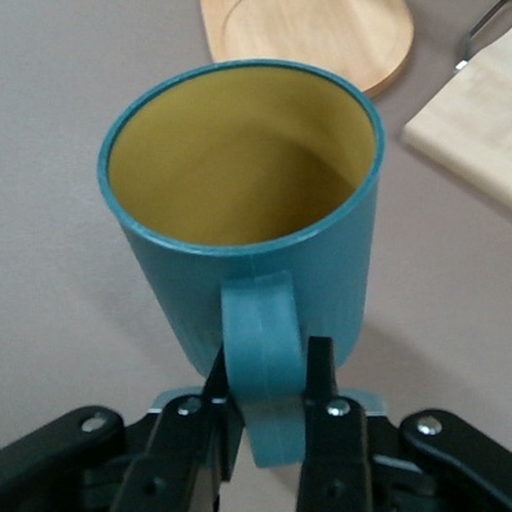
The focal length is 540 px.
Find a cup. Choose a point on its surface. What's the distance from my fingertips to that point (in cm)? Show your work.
Where the fingertips would meet: pixel (276, 389), depth ≈ 16.4 cm
Cup: pixel (240, 171), depth ≈ 21.2 cm
Ahead = object depth - fingertip depth = 21.2 - 16.4 = 4.8 cm
Right of the fingertips ≈ -1.7 cm
Down from the fingertips ≈ -6.9 cm
Distance = √(ahead² + right² + down²) = √(4.8² + (-1.7)² + (-6.9)²) = 8.6 cm
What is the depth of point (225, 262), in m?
0.14
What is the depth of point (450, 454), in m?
0.10
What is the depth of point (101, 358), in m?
0.26
